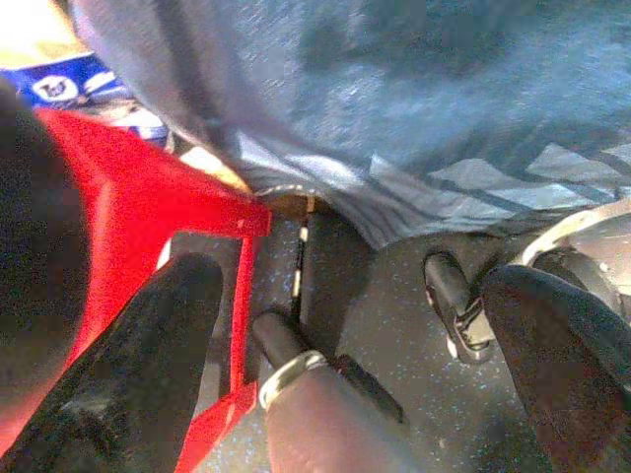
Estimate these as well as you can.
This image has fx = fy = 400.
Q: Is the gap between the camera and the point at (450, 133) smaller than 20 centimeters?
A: nope
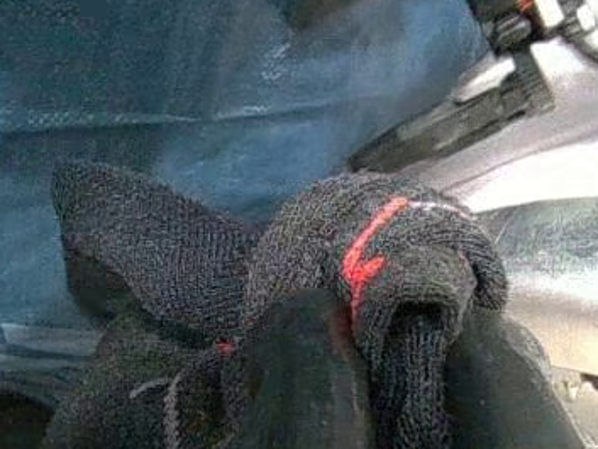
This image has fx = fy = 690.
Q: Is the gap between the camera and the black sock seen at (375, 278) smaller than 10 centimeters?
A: yep
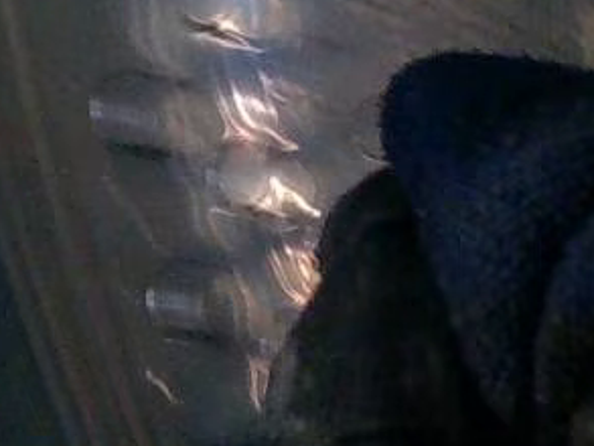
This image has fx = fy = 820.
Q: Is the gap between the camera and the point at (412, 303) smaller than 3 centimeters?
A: nope
